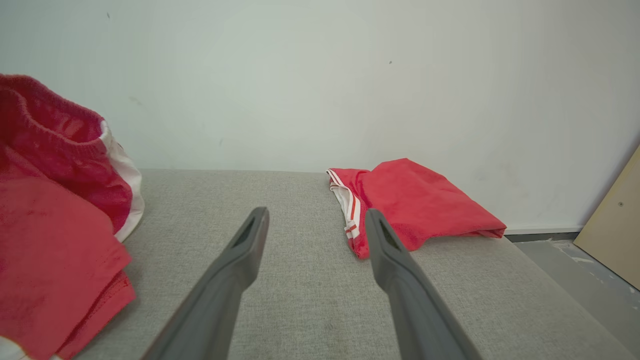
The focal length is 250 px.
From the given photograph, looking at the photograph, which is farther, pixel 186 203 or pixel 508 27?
pixel 508 27

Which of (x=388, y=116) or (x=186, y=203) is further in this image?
(x=388, y=116)

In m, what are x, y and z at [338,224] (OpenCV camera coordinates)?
(0.022, 0.029, 0.296)

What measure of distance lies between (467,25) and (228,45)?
503 millimetres

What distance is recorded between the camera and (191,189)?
1.115ft

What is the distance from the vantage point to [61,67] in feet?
1.507

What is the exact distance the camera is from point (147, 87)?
19.55 inches

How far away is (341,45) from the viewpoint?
0.503 metres

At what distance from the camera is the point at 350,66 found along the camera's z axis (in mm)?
523

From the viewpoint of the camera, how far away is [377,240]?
0.296 feet

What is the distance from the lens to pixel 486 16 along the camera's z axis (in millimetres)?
505

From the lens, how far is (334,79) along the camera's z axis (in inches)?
20.91

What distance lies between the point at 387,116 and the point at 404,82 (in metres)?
0.079

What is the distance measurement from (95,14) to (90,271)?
1.757 ft

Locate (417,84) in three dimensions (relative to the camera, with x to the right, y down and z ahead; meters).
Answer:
(0.222, -0.265, 0.556)

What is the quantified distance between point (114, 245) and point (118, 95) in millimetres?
468

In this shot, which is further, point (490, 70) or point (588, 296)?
point (588, 296)

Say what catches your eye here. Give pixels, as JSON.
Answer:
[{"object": "beige board", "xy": [610, 215]}]
